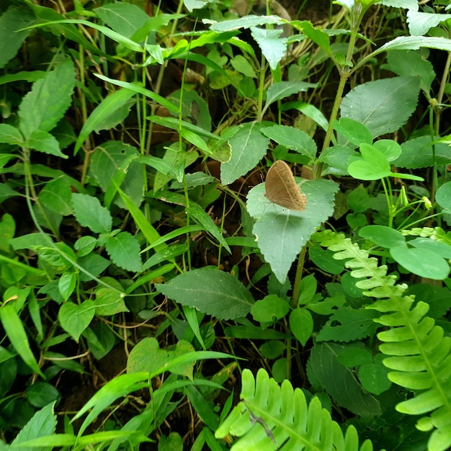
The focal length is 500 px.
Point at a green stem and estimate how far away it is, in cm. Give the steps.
Position in the image: (342, 83)
Endpoints: (316, 178), (356, 3)
Size in the image = √((356 − 316)² + (178 − 3)²) = 180 px
Actual size ≈ 12.4 cm
Depth = focal length × actual size / size in the image = 500 × 12.4 / 180 = 34.4 cm
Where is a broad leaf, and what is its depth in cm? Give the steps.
Position in the image: (289, 222)
Endpoints: (261, 252), (328, 180)
Size in the image = √((328 − 261)² + (252 − 180)²) = 98 px
Actual size ≈ 6.1 cm
Depth = focal length × actual size / size in the image = 500 × 6.1 / 98 = 31.1 cm
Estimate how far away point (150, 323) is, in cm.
43.0
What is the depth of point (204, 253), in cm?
44.8
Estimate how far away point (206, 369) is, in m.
0.419
